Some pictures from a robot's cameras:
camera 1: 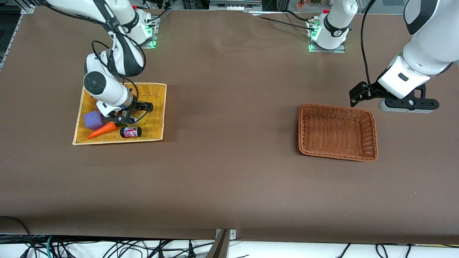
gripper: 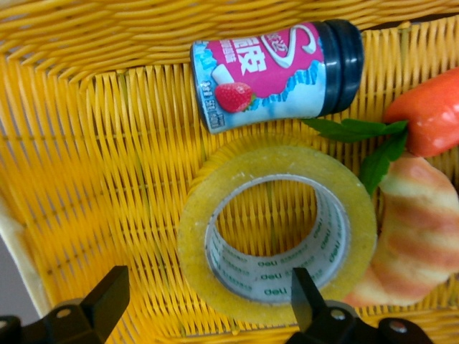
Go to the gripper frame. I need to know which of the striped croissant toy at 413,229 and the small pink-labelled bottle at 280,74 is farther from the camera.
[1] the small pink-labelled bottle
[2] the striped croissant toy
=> [2] the striped croissant toy
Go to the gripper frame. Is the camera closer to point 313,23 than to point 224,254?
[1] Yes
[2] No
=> [1] Yes
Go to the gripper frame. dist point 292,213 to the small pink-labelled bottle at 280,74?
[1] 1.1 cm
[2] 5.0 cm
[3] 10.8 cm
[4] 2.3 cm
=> [3] 10.8 cm
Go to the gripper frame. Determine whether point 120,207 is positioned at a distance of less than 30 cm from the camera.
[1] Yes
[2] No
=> [1] Yes
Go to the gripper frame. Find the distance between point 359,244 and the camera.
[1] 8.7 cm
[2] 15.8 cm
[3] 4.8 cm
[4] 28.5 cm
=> [2] 15.8 cm
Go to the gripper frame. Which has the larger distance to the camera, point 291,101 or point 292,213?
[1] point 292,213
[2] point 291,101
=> [1] point 292,213
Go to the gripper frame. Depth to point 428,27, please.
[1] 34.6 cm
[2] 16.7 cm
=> [2] 16.7 cm
